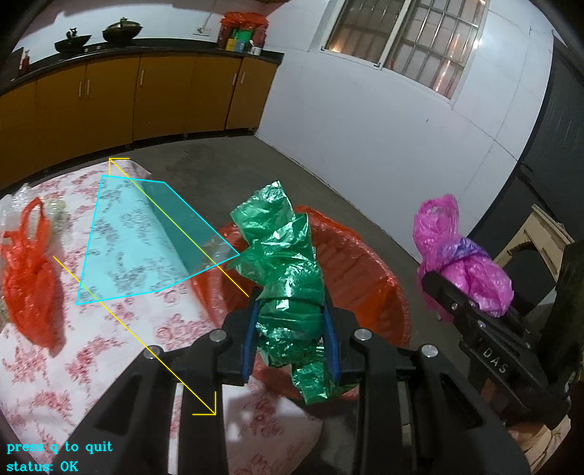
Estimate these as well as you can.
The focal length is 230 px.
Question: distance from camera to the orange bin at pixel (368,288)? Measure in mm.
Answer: 362

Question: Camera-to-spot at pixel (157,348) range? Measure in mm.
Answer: 63

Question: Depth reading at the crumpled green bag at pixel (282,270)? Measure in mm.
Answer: 109

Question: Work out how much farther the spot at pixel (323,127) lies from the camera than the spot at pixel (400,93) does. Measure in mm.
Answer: 460

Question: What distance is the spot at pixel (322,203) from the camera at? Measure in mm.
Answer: 1458

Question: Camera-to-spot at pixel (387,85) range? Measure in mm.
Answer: 1087

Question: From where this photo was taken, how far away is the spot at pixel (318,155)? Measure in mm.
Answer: 1639

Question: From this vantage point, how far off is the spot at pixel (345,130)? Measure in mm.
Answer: 1407

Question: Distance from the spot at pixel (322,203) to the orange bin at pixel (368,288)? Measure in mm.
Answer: 1144

